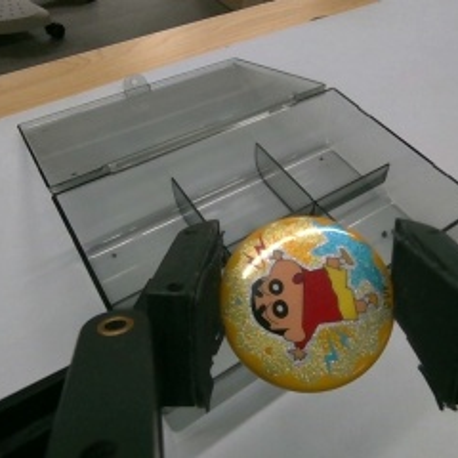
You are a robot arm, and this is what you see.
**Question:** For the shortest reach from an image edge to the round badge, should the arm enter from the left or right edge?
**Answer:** right

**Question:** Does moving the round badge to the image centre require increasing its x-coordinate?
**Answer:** no

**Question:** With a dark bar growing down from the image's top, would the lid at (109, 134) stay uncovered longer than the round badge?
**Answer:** no

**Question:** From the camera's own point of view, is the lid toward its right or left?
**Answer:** left

